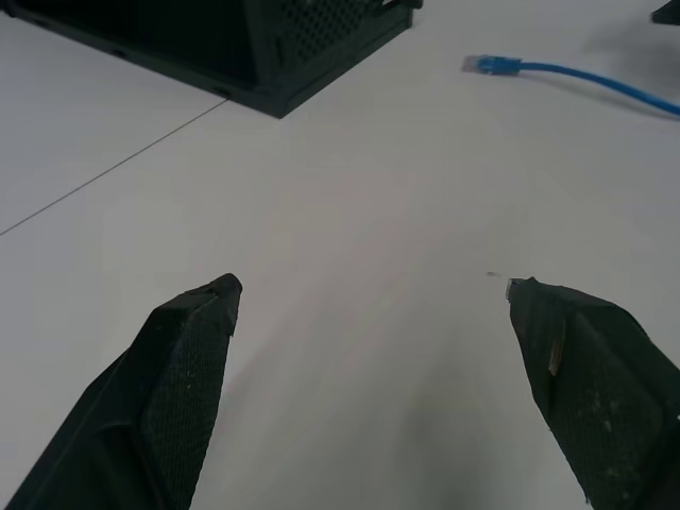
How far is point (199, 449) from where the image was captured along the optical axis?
75mm

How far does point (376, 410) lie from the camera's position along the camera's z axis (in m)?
0.144

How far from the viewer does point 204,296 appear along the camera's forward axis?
0.085 meters

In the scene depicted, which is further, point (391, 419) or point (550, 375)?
point (391, 419)

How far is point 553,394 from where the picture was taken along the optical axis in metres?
0.080

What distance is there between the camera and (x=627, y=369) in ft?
0.201

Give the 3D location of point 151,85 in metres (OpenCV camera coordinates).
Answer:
(-0.149, -0.139, 0.330)

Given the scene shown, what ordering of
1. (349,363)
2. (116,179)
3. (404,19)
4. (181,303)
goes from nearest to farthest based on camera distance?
(181,303), (349,363), (116,179), (404,19)

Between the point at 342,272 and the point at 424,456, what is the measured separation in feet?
0.305

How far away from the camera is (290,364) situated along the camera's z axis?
0.527ft

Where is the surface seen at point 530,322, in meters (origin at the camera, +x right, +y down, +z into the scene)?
(0.040, 0.013, 0.089)

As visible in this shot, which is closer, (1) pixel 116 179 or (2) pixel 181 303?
(2) pixel 181 303

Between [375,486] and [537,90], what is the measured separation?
0.297m

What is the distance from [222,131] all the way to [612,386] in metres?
0.275

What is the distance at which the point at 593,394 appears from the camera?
6.8 cm

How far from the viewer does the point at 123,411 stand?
0.058 metres

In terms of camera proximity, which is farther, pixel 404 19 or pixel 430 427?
pixel 404 19

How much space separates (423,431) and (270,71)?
232 millimetres

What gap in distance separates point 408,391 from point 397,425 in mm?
13

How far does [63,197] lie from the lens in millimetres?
243

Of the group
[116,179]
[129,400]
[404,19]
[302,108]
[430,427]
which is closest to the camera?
[129,400]

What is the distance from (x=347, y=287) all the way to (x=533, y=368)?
111 mm

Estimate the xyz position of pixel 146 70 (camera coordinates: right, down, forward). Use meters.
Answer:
(-0.161, -0.158, 0.346)
